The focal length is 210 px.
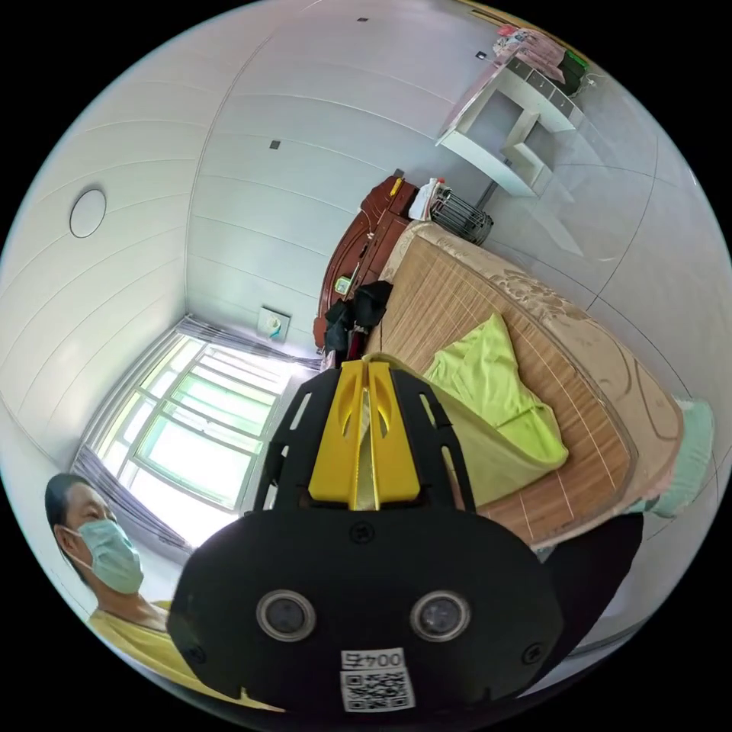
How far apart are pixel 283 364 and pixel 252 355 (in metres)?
0.515

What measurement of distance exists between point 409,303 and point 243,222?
7.763 feet

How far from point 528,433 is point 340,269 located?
236.8 centimetres

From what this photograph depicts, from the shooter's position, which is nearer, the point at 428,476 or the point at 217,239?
the point at 428,476

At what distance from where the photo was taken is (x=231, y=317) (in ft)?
9.432

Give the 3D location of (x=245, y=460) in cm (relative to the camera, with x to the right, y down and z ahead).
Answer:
(-142.1, 101.4, 211.9)

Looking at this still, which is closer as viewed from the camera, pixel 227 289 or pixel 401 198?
pixel 401 198

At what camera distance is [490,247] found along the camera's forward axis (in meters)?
1.404

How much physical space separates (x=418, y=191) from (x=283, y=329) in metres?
2.448

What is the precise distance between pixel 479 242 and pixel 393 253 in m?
0.801

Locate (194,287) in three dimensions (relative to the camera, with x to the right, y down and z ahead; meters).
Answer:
(-2.723, -1.336, 2.538)

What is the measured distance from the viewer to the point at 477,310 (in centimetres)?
54.4

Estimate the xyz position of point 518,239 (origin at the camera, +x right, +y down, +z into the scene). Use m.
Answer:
(1.056, -0.936, 1.121)

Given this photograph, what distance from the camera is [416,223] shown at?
1.585 meters

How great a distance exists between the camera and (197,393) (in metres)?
2.334

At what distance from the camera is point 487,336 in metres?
0.454

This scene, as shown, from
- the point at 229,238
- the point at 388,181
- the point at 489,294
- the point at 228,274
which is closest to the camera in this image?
the point at 489,294

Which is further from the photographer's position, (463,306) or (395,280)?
(395,280)

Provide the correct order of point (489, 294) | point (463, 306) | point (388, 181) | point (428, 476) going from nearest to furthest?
point (428, 476), point (489, 294), point (463, 306), point (388, 181)

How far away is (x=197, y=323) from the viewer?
113.40 inches

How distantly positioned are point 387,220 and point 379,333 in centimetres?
114.7

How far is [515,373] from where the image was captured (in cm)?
34.8

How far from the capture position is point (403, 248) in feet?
5.680
